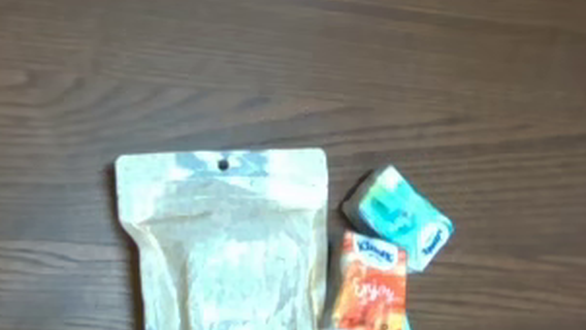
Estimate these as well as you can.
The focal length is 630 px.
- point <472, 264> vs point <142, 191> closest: point <142, 191>
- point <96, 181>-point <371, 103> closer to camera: point <96, 181>
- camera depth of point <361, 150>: 0.53 m
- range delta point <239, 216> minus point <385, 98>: -0.11 m
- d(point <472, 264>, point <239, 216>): 0.22 m
